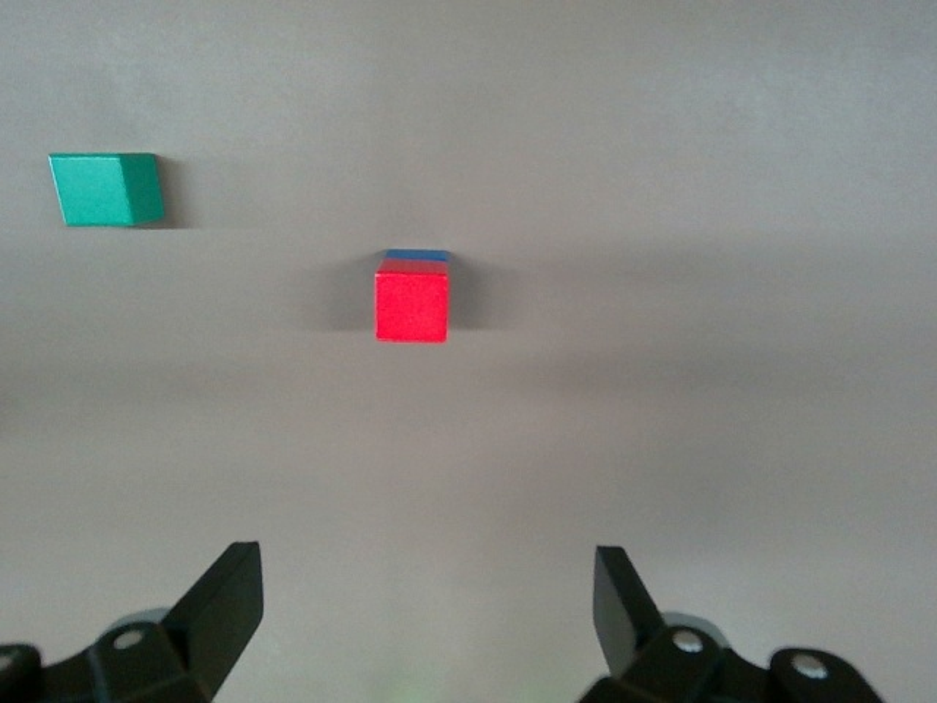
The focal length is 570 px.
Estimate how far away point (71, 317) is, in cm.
47.1
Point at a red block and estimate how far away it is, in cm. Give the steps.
Position in the image: (412, 289)
Edges: (375, 300), (447, 300)
Apparent span = 447 - 375 = 72 px
Physical span ~ 4.8 cm
Depth = focal length * physical span / apparent span = 570 * 4.8 / 72 = 38.0 cm
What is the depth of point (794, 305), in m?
0.498
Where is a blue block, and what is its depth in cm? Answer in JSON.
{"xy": [412, 255], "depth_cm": 44.3}
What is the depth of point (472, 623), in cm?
59.9
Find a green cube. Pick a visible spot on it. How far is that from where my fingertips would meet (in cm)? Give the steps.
Where the fingertips would meet: pixel (435, 560), depth ~ 16.4 cm
Green cube: pixel (106, 189), depth ~ 39.2 cm
Ahead = object depth - fingertip depth = 39.2 - 16.4 = 22.8 cm
Right of the fingertips ~ -24.5 cm
Down from the fingertips ~ -17.5 cm
Straight-line distance = sqrt(ahead**2 + right**2 + down**2) = sqrt(22.8**2 + (-24.5)**2 + (-17.5)**2) = 37.8 cm
